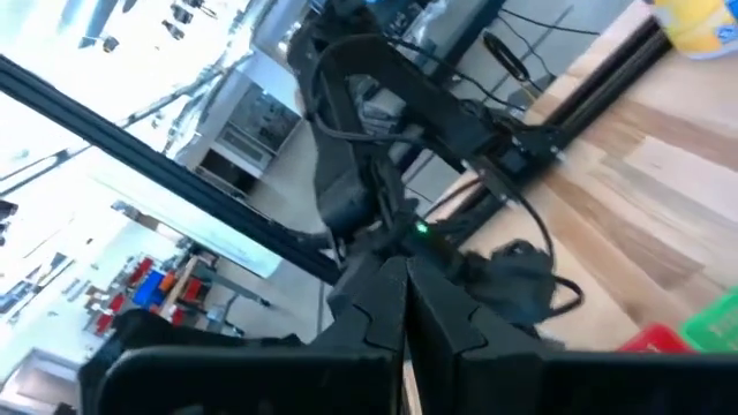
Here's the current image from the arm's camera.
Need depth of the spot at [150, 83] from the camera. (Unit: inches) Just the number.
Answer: 160.3
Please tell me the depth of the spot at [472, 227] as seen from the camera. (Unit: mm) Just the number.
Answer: 661
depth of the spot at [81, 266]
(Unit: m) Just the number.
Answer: 4.194
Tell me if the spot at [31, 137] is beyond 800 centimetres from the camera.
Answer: no
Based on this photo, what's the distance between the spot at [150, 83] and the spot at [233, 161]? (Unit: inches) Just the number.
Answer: 53.2
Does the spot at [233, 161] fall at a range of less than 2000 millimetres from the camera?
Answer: no
